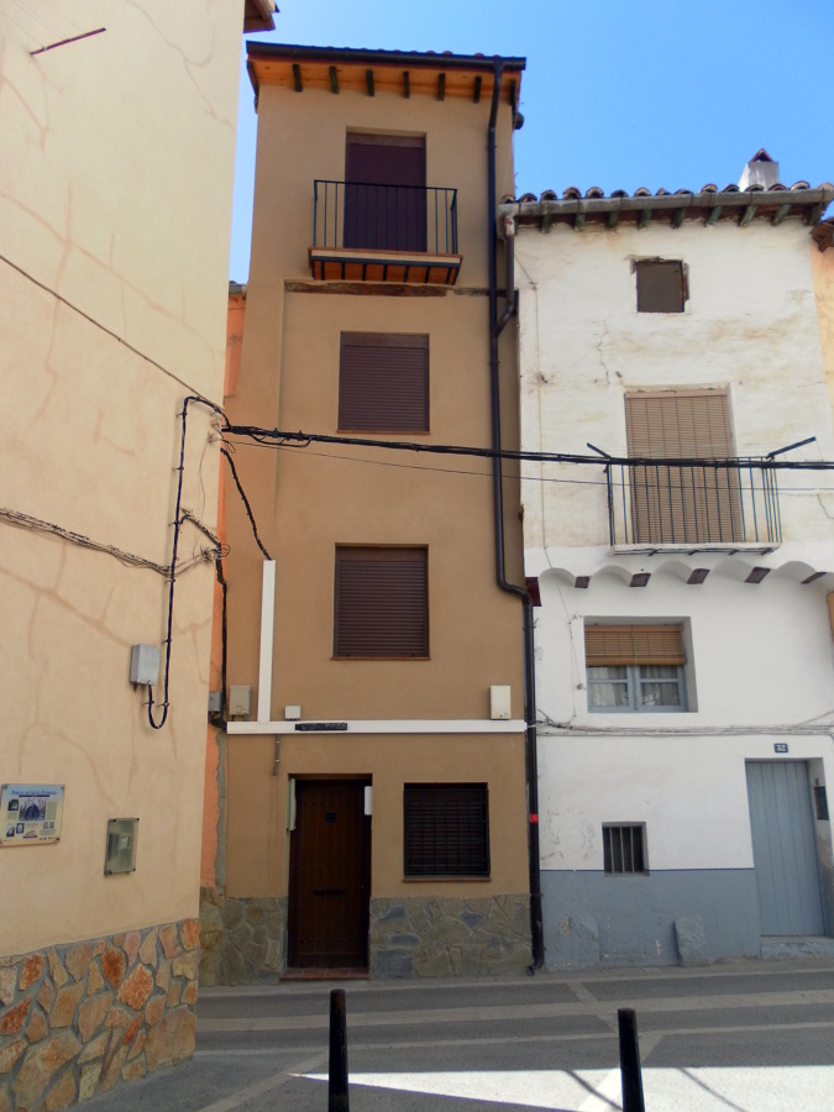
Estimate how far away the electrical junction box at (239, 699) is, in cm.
1022.1
